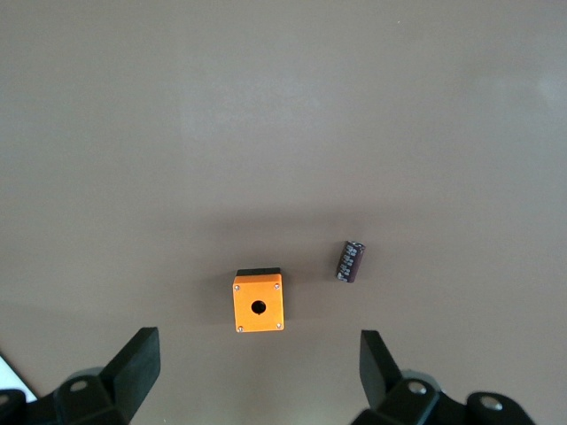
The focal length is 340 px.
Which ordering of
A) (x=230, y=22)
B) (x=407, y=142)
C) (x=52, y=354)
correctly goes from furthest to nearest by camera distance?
(x=52, y=354)
(x=407, y=142)
(x=230, y=22)

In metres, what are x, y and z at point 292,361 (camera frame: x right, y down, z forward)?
(0.012, 0.257, 0.593)

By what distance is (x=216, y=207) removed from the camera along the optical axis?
54.0cm

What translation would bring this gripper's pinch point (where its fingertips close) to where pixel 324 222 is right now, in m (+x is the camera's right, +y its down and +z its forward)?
(0.073, -0.046, 0.386)

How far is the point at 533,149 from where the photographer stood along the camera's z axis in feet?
1.767

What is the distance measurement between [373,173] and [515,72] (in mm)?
261

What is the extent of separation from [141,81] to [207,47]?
4.32 inches

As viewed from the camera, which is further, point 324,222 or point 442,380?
point 442,380

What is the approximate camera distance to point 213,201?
538 mm

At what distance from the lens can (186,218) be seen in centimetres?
54.2

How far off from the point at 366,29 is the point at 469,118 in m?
0.208

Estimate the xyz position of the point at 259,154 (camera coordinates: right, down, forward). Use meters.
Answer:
(-0.041, -0.091, 0.527)

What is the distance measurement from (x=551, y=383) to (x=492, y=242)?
0.301 m

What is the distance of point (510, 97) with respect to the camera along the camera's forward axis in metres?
0.523

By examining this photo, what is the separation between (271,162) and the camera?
530 millimetres

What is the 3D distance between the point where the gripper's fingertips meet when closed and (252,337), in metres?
0.448

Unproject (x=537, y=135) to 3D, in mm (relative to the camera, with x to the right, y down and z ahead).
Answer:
(396, -124, 535)

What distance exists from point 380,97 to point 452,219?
0.228 metres

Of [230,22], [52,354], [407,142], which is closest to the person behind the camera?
[230,22]

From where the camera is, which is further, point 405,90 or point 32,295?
point 32,295

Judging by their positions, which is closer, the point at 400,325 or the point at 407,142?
the point at 407,142

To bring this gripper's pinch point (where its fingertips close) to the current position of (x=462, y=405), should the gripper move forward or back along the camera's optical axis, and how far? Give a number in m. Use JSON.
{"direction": "back", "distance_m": 0.060}

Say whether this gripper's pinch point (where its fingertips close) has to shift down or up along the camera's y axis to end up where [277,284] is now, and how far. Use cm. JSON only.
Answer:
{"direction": "down", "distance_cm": 4.4}

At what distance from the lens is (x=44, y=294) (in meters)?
0.557

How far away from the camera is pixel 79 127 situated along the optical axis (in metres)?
0.511

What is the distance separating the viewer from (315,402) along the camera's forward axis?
1.997ft

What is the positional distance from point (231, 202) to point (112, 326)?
0.965 feet
